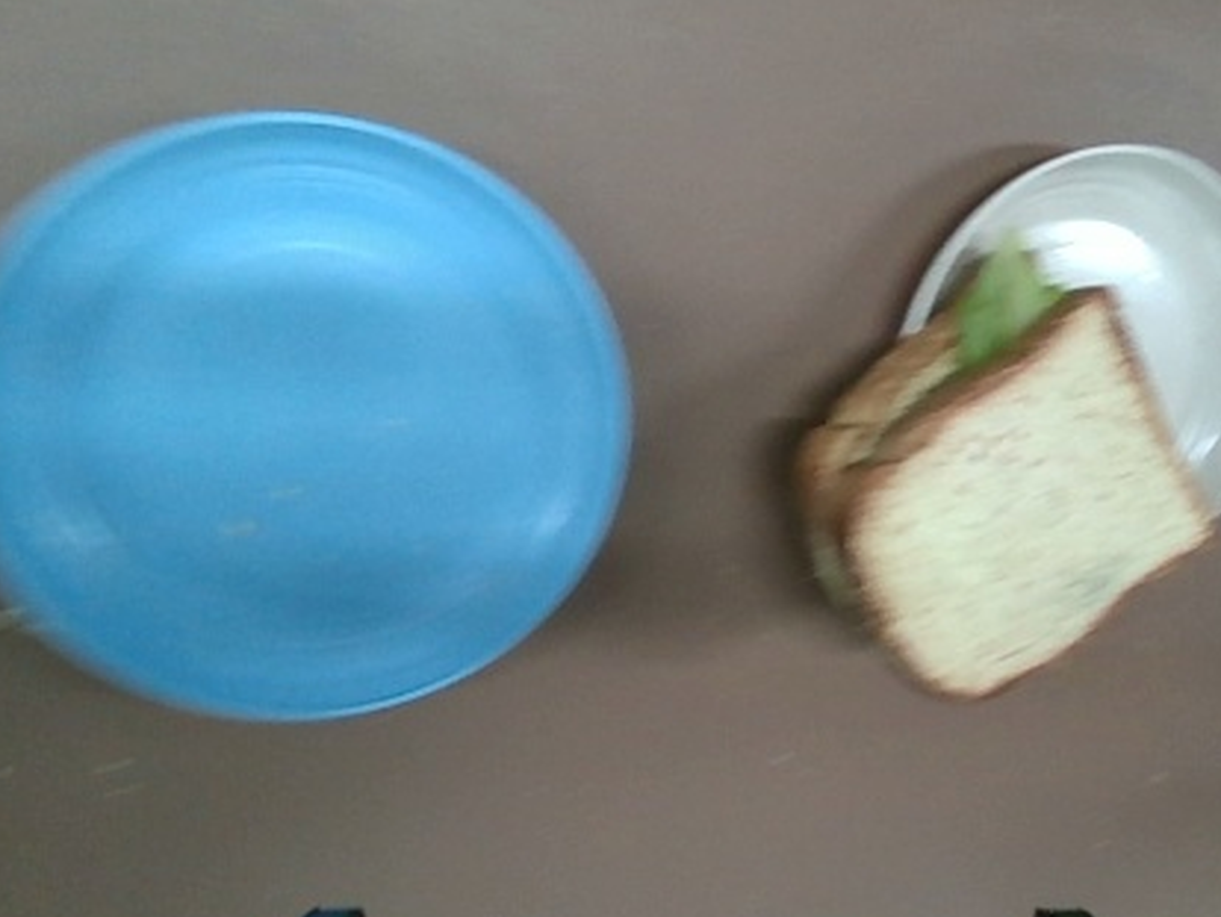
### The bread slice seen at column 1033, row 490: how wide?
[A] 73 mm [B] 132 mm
[B] 132 mm

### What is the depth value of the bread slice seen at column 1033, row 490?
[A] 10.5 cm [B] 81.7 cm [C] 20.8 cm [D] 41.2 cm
[D] 41.2 cm

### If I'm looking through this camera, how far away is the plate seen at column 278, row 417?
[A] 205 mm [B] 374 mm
[B] 374 mm

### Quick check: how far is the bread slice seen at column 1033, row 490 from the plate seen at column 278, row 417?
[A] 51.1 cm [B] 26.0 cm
[B] 26.0 cm

